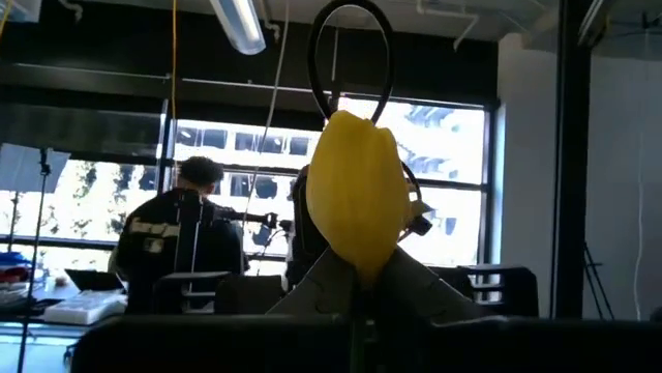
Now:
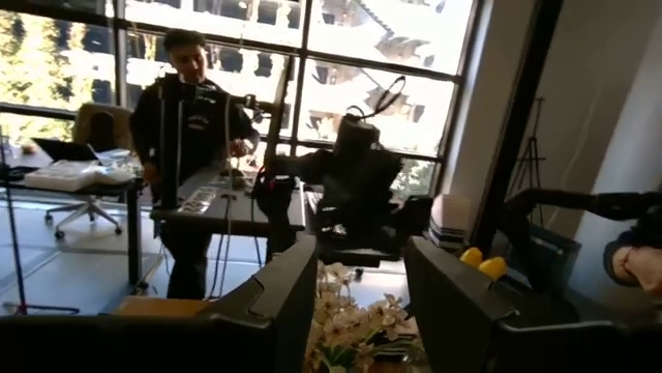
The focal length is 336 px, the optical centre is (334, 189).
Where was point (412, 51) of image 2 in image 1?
[435, 168]
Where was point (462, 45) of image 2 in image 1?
[482, 157]
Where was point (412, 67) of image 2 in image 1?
[436, 180]
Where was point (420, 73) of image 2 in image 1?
[445, 184]
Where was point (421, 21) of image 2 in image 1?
[439, 140]
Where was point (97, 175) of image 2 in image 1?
[118, 305]
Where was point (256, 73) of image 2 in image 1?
[288, 198]
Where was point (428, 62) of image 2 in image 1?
[452, 176]
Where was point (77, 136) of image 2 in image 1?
[110, 265]
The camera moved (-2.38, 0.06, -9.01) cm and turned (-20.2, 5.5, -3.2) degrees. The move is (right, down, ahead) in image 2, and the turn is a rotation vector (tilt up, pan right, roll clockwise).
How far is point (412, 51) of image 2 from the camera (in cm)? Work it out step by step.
Match in image 1: (435, 168)
Lens distortion: small
Without the rotation = (435, 168) rotated by (20.2, -5.5, 3.2) degrees = (412, 49)
Parallax in y = 49 - 51 = -2 px, too small to triangulate
Depth by eye: about 329.9 cm
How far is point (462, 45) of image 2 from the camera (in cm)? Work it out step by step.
Match in image 1: (482, 157)
Lens distortion: small
Without the rotation = (482, 157) rotated by (20.2, -5.5, 3.2) degrees = (462, 40)
Parallax in y = 40 - 45 = -5 px, too small to triangulate
Depth by eye: about 331.6 cm
